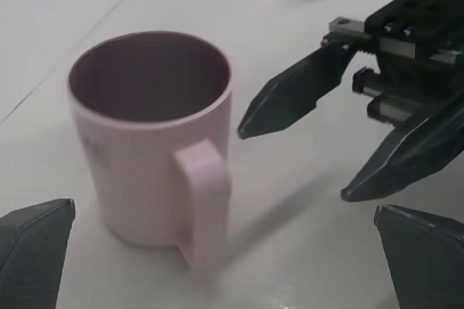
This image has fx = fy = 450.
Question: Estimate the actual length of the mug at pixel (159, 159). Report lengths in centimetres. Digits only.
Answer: 11.8

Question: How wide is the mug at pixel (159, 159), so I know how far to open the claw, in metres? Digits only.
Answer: 0.071

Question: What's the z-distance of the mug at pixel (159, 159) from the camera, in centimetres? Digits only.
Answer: 20.9

